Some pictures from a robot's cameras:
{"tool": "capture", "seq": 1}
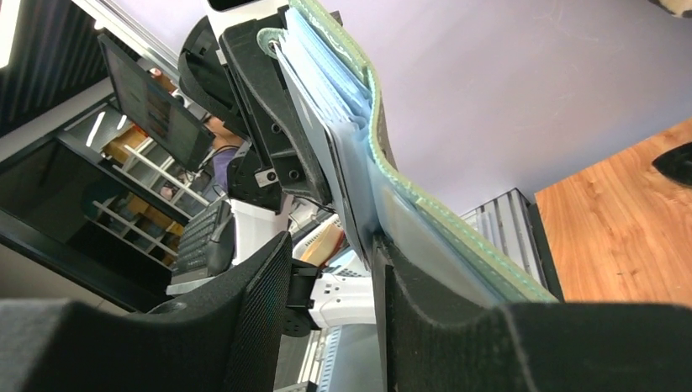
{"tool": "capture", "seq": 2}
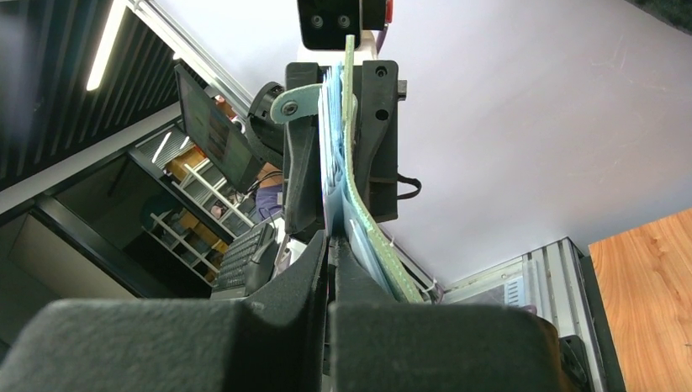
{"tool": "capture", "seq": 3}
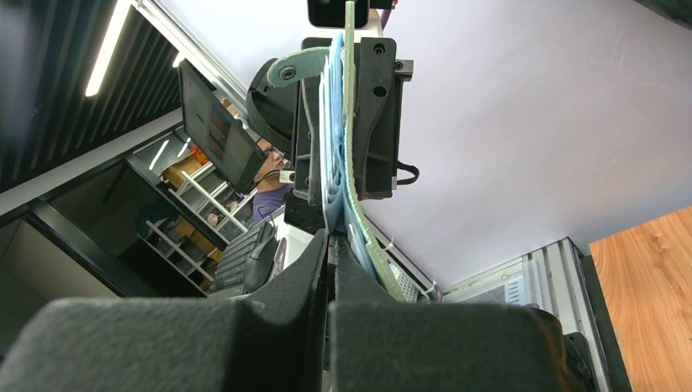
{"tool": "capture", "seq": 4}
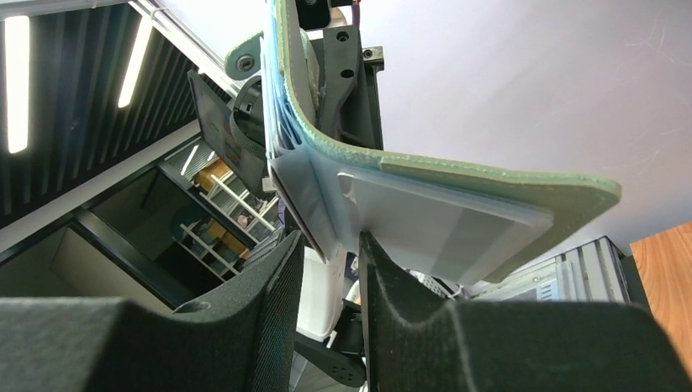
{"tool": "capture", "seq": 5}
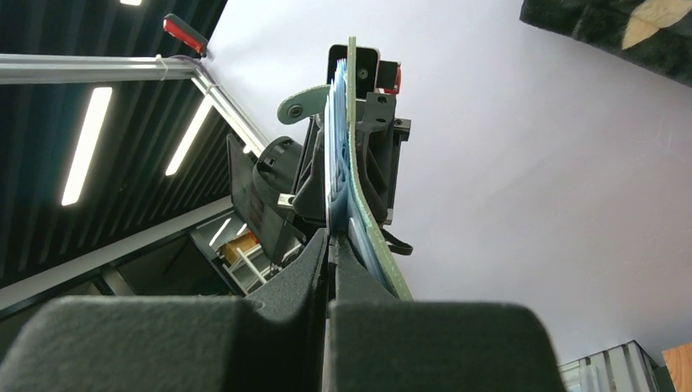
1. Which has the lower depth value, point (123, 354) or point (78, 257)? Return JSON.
{"result": "point (123, 354)"}
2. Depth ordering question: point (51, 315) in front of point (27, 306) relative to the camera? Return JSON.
{"result": true}
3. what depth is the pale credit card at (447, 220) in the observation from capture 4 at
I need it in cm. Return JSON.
{"result_cm": 10.8}
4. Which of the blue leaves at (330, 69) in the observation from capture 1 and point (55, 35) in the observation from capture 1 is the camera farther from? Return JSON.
{"result": "point (55, 35) in the observation from capture 1"}
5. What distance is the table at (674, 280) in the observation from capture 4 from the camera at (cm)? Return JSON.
{"result_cm": 46.5}
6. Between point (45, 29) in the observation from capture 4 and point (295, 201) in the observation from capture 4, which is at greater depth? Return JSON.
{"result": "point (45, 29) in the observation from capture 4"}
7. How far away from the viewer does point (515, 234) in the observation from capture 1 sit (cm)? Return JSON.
{"result_cm": 63.2}
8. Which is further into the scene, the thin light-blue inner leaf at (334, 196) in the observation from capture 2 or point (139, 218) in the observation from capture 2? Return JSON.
{"result": "point (139, 218) in the observation from capture 2"}
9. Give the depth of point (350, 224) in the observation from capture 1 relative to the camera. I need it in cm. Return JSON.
{"result_cm": 14.1}
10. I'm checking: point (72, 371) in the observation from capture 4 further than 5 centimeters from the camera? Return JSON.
{"result": false}
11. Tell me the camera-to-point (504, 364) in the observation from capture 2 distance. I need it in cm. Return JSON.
{"result_cm": 3.0}
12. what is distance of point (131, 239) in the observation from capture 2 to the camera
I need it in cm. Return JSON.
{"result_cm": 407.1}
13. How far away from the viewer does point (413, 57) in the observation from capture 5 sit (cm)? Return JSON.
{"result_cm": 58.3}
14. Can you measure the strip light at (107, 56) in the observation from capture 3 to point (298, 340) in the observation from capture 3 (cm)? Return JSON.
{"result_cm": 379.0}
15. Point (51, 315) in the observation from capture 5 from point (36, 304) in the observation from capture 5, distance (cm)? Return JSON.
{"result_cm": 460.4}
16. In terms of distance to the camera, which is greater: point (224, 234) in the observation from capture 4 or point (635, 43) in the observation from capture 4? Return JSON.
{"result": "point (224, 234) in the observation from capture 4"}
